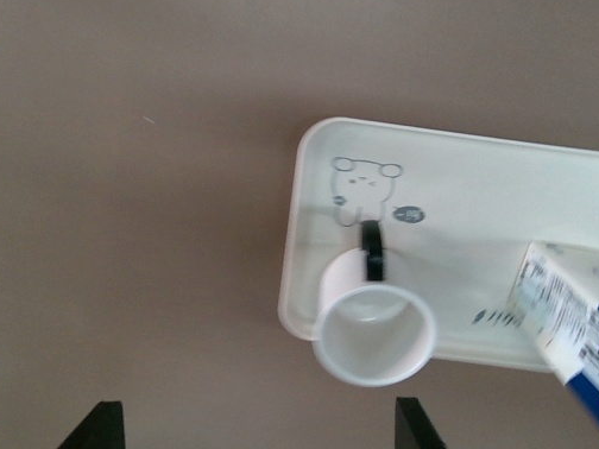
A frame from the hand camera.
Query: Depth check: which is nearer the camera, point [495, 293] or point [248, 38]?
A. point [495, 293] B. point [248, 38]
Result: B. point [248, 38]
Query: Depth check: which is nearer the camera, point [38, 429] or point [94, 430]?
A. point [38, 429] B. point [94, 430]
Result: B. point [94, 430]
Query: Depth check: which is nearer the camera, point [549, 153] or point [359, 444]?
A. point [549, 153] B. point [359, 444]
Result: A. point [549, 153]
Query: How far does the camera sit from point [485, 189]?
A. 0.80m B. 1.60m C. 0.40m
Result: C. 0.40m
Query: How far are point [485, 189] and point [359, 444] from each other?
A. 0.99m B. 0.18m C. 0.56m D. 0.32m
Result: D. 0.32m
